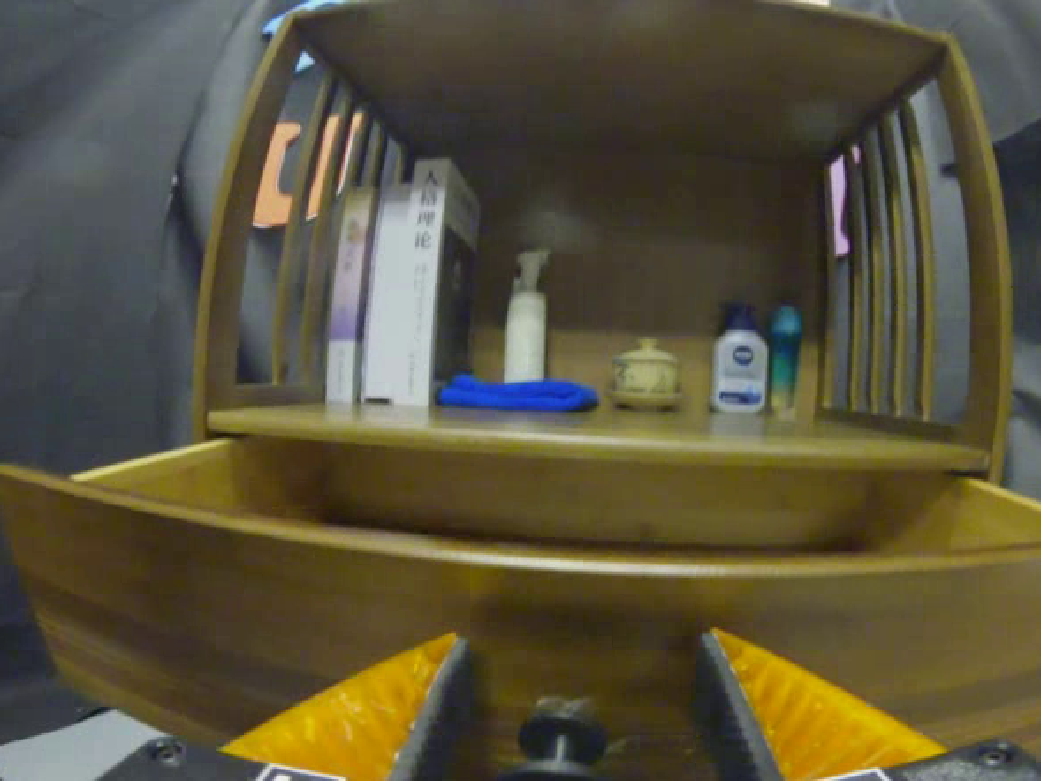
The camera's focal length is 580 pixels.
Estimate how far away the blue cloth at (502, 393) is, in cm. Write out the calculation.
Physical size ≈ 14.5 cm
Opposite edges: (443, 390), (598, 399)
Size in the image = √((598 - 443)² + (399 - 390)²) = 155 px
Distance = focal length × physical size / size in the image = 580 × 14.5 / 155 = 54.3 cm
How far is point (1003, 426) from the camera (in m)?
0.307
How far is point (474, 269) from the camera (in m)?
0.645
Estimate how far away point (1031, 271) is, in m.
0.756
